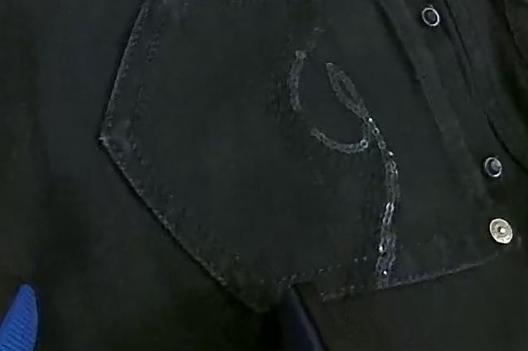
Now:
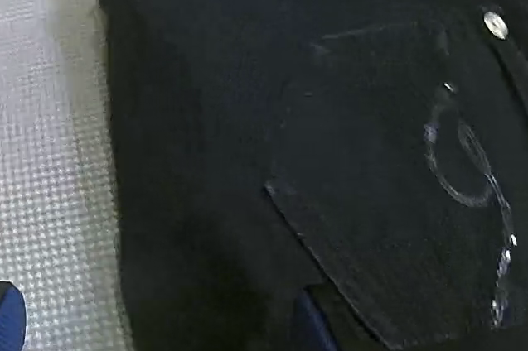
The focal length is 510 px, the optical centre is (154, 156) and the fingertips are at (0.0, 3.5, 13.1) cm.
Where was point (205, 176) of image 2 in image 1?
[44, 132]
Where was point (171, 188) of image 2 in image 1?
[10, 147]
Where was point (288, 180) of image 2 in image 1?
[125, 130]
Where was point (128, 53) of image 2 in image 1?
out of view
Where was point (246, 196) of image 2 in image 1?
[84, 151]
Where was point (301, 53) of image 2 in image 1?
[146, 2]
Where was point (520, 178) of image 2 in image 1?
[404, 128]
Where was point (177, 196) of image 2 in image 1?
[16, 155]
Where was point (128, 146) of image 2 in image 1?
out of view
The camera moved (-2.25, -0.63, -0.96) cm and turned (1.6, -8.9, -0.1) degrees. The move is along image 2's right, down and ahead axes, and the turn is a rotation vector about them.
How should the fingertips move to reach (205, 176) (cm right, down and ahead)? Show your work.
Match in image 1: (44, 132)
Lens distortion: small
Without the rotation = (44, 132) rotated by (-1.6, 8.9, 0.1) degrees = (125, 147)
Disparity in x = 125 - 205 = -80 px
Pixels from centre = 125 - 154 = -29 px
Depth = (focal length * move right - pixels from centre * move ahead) / disparity = (510 * (-2.25) - (-29) * (-0.96)) / (-80) = (-1147.5 - 27.84) / (-80) = -1175.34 / (-80) = 14.7 cm
Right of the camera = (x - centre x) * depth / focal length = (205 - 154) * 14.7 / 510 = 1.5 cm
Down from the camera = (y - centre y) * depth / focal length = (176 - 156) * 14.7 / 510 = 0.6 cm
From the fingertips = (right, down, depth) - fingertips = (1.5, 0.6, 14.7) - (0.0, 3.5, 13.1) = (1.5, -2.9, 1.6) cm
Between the fingers? no
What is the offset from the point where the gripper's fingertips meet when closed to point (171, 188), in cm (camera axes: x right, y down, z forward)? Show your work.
Match in image 1: (10, 147)
Lens distortion: small
Without the rotation = (10, 147) rotated by (-1.6, 8.9, 0.1) degrees = (93, 161)
Disparity in x = 93 - 171 = -78 px
Pixels from centre = 93 - 154 = -61 px
Depth = (focal length * move right - pixels from centre * move ahead) / disparity = (510 * (-2.25) - (-61) * (-0.96)) / (-78) = (-1147.5 - 58.56) / (-78) = -1206.06 / (-78) = 15.5 cm
Right of the camera = (x - centre x) * depth / focal length = (171 - 154) * 15.5 / 510 = 0.5 cm
Down from the camera = (y - centre y) * depth / focal length = (188 - 156) * 15.5 / 510 = 1.0 cm
From the fingertips = (right, down, depth) - fingertips = (0.5, 1.0, 15.5) - (0.0, 3.5, 13.1) = (0.5, -2.5, 2.4) cm
Between the fingers? no
